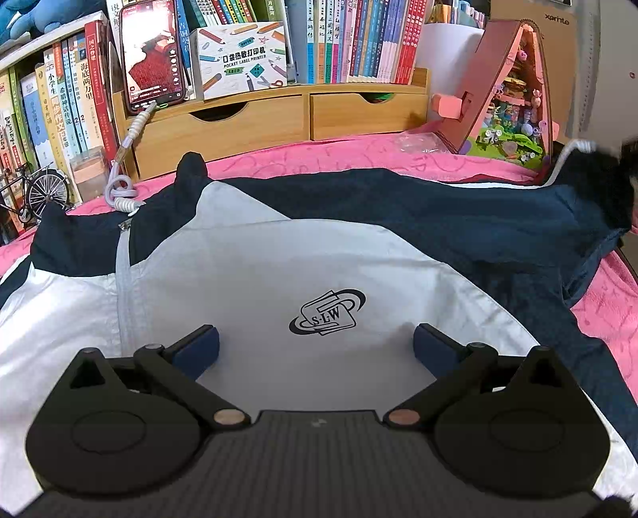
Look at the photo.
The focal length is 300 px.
Question: What's the camera depth reading for the spot at pixel column 403, row 474 in centimeters? Just the number.
Answer: 4.2

Question: How far into the scene is the spot at pixel column 404, row 326, counting from the camera in centimeters? Just the number.
Answer: 14.9

Question: Could you tell me how far apart the spot at pixel column 214, row 104 and the spot at pixel column 253, row 222 really are in centimeters? Just the number.
Answer: 20.8

Question: How far is the spot at pixel column 292, row 304 from where the picture was taken in centimeters? Just the number.
Answer: 16.1

Question: Work out how far the spot at pixel column 253, row 222 is from the camera's viewpoint. (in centimeters) Just the number.
Answer: 20.5

Question: Where along the depth axis is the spot at pixel column 370, row 416, counting from the camera in centimeters? Just the number.
Answer: 6.0

Question: Find the distance between the spot at pixel column 403, row 474 and the spot at pixel column 70, row 328. (in centimeters) Just the number.
Answer: 20.2

Question: depth of the spot at pixel column 214, row 104
(in centimeters) Just the number.
Answer: 31.0

